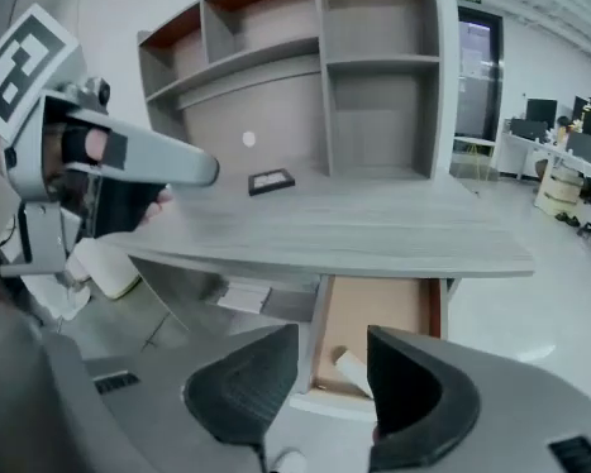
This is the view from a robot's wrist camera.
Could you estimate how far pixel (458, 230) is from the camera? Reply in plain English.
About 20.9 cm from the camera.

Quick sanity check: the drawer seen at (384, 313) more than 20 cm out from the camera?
Yes.

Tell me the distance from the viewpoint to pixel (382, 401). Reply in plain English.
Roughly 7.9 cm from the viewpoint.

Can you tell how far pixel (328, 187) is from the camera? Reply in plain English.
Around 41.9 cm.

